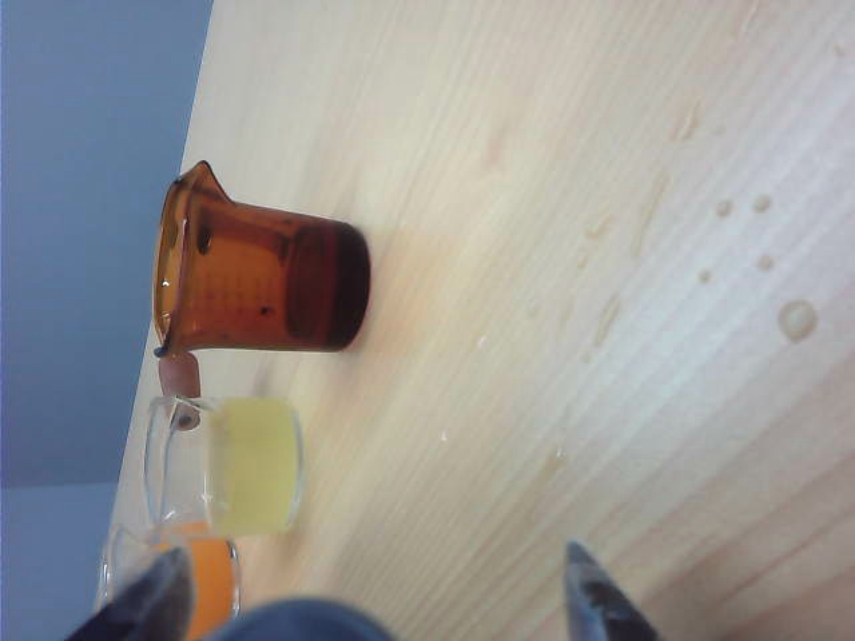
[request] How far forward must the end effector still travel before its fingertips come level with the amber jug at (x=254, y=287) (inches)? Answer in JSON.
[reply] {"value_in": 4.2}
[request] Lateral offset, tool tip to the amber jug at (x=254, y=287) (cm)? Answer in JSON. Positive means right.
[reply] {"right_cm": -5.1}
